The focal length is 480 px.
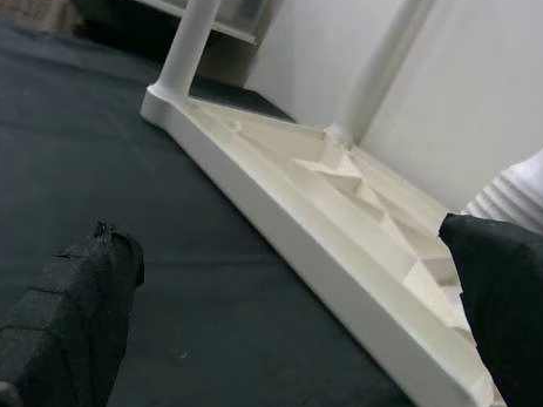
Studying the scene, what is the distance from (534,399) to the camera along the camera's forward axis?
0.08m

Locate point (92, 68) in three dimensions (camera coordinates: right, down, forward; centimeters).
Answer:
(-25.2, -18.9, 66.0)

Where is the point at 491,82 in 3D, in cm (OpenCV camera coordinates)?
(32.8, -18.0, 70.8)

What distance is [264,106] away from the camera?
915 millimetres

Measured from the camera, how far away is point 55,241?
0.32 metres

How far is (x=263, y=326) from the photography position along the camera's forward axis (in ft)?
1.11

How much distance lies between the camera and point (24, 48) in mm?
607

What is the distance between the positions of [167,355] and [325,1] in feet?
2.73

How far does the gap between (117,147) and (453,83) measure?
53.3 centimetres

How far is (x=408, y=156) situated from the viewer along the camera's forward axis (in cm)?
79.0

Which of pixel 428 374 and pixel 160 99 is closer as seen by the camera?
pixel 428 374

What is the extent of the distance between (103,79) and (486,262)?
0.64 meters

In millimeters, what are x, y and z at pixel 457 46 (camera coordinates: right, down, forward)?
(294, -247, 747)

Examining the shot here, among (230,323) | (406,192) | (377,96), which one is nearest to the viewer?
(230,323)

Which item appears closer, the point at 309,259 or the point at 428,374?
the point at 428,374

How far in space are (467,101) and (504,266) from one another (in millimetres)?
714

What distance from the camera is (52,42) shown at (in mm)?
677

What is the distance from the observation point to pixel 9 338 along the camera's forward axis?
63 mm

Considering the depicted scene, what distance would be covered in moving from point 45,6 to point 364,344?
1024 millimetres

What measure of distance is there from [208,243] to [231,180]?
0.12 meters

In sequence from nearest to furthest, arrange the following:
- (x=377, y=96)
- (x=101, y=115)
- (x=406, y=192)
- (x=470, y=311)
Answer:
(x=470, y=311) → (x=101, y=115) → (x=406, y=192) → (x=377, y=96)

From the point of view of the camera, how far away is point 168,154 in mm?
525

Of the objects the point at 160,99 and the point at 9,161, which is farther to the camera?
the point at 160,99
